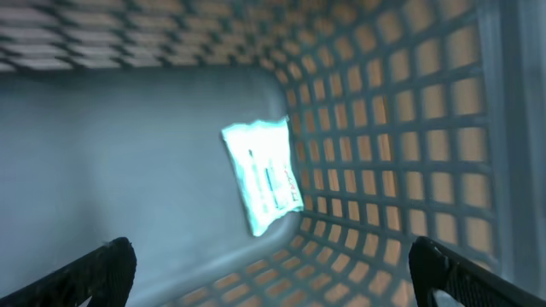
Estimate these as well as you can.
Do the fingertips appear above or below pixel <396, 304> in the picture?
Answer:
above
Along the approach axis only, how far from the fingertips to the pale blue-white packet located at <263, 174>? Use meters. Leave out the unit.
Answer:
0.211
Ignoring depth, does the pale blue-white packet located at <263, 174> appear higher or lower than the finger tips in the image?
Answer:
higher
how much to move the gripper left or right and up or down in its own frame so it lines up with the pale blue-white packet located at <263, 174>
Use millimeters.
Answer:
left 12, down 92
